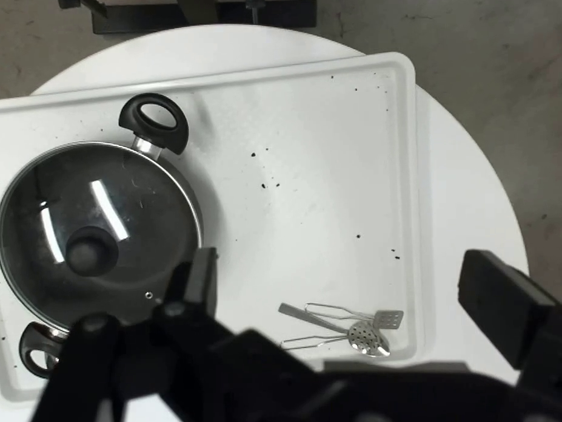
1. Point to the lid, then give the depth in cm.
column 137, row 218, 59.4 cm
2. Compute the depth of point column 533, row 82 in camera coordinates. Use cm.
137.2
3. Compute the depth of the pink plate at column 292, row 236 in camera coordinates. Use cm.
Not found
